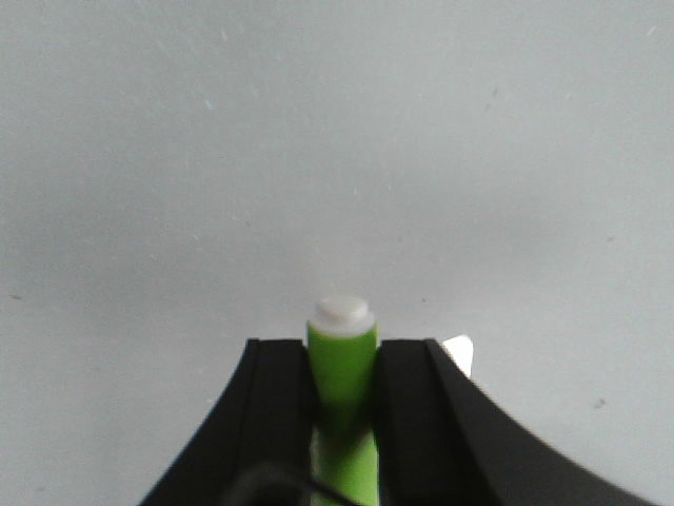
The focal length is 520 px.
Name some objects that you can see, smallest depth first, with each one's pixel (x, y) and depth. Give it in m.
- white object: [342, 315], 0.107 m
- white object: [460, 348], 0.153 m

